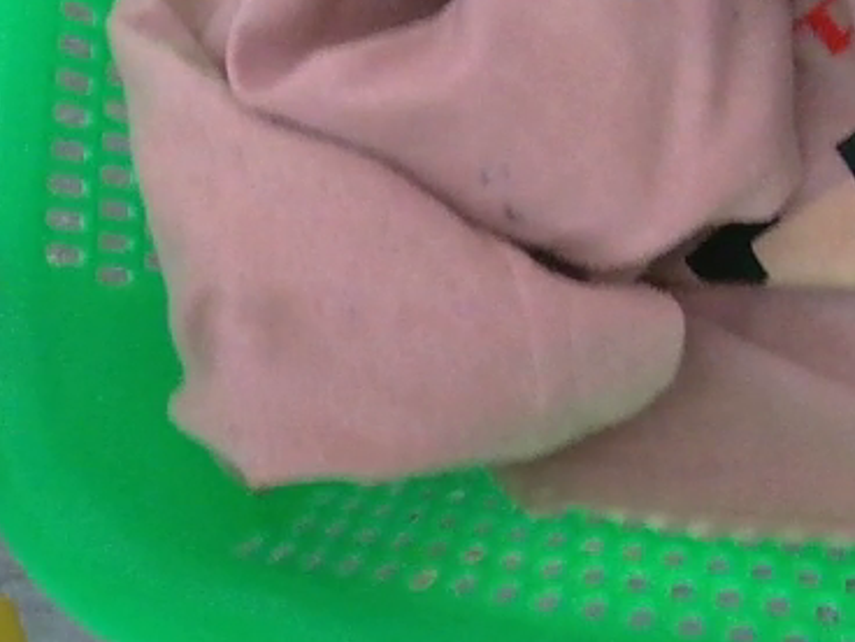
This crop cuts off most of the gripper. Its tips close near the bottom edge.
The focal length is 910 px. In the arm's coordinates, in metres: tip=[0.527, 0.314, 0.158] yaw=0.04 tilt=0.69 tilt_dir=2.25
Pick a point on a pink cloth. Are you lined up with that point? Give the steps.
Pink cloth: pixel (521, 80)
Where the gripper would land if lowered straight down: (699, 487)
Error right in the image ≈ -0.009 m
Error up in the image ≈ 0.072 m
Image right, in the arm's axes = (cos(yaw), sin(yaw)) = (cos(0.04), sin(0.04)) = (0.999, 0.040)
Image up, in the arm's axes = (-sin(yaw), cos(yaw)) = (-0.040, 0.999)
Move = error right · image right + error up · image up = -0.009 · (0.999, 0.040) + 0.072 · (-0.040, 0.999) = (-0.012, 0.072) m
Goal = tip + move = (0.527, 0.314) + (-0.012, 0.072) = (0.515, 0.386) m
Length of the move = √((-0.012)² + 0.072²) = 0.073 m
Lined up (within 0.02 m)? 0.073 ≥ 0.02, so no
